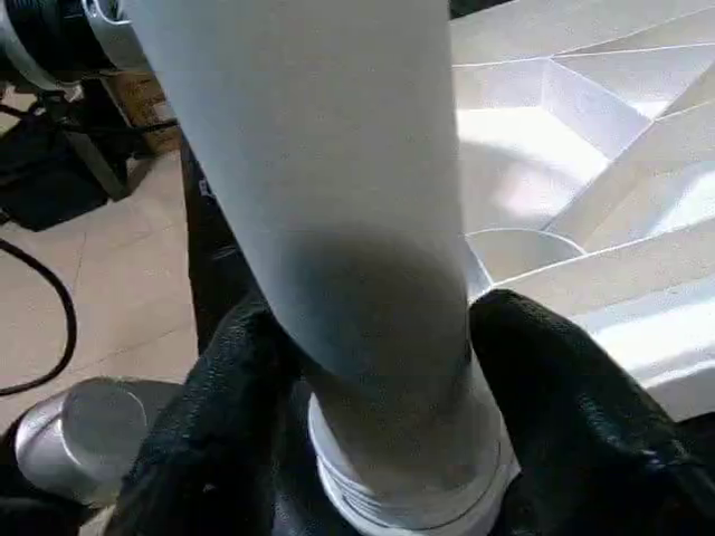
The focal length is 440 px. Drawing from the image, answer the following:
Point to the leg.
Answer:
(335,169)

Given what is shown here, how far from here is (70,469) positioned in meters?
0.280

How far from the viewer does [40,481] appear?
28.0 cm
